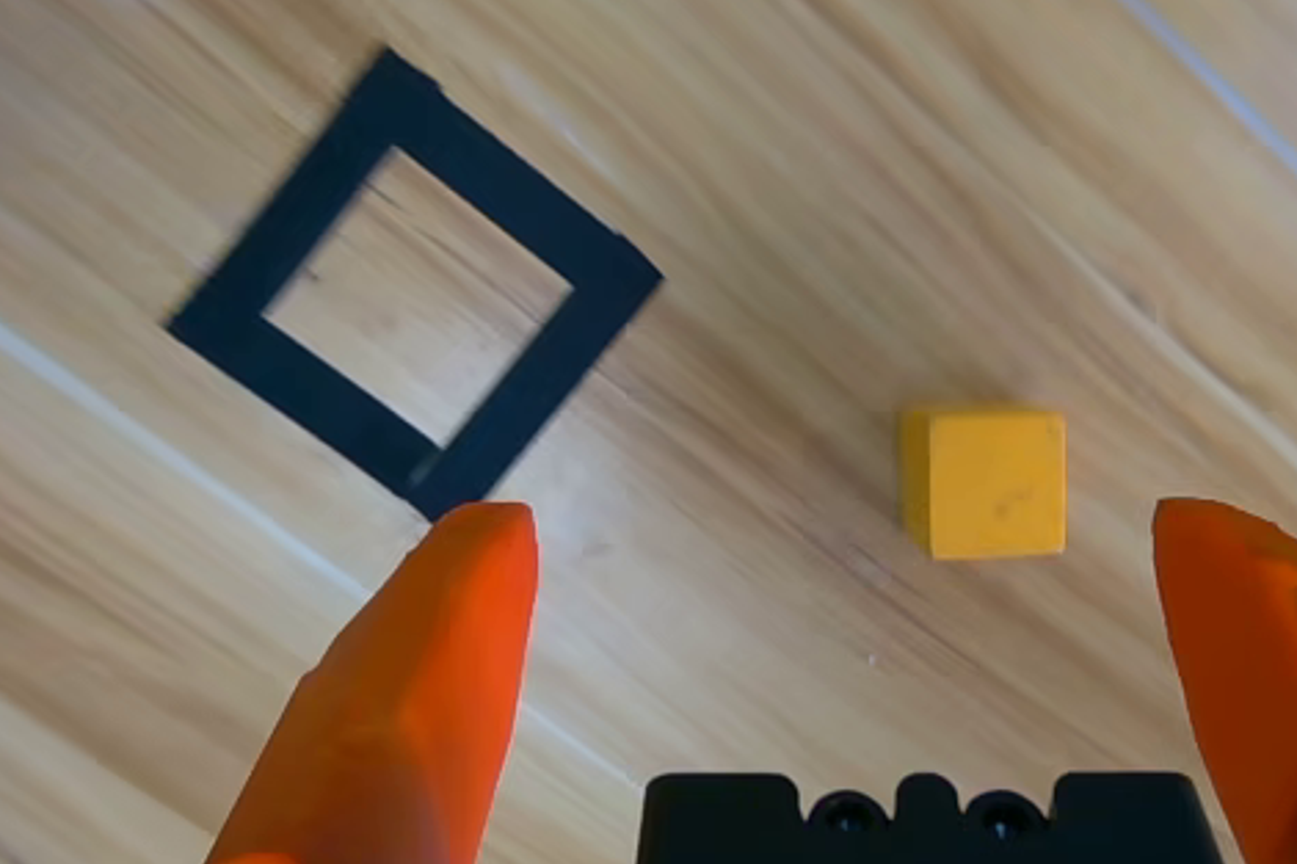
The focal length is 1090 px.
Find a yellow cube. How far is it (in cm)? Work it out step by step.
Location: (983, 470)
Edges: (903, 483), (1063, 483)
Apparent span = 1063 − 903 = 160 px
Actual span ≈ 4.6 cm
Depth = focal length × actual span / apparent span = 1090 × 4.6 / 160 = 31.3 cm
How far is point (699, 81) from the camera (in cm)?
31.6
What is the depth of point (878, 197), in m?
0.327
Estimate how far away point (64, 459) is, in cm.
31.0
